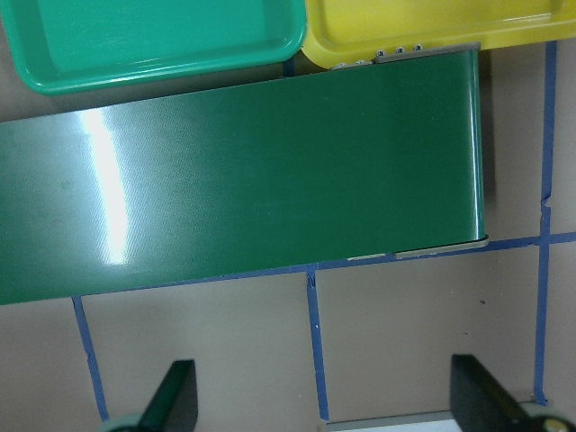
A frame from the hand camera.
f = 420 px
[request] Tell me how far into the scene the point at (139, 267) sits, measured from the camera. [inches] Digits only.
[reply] 13.8
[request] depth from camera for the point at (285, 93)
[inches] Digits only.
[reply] 12.5
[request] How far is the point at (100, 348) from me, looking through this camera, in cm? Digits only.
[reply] 45.1
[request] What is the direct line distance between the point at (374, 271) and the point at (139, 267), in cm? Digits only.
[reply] 22.7
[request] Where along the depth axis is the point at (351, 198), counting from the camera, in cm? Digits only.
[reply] 33.6
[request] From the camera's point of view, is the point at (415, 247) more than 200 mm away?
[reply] Yes.
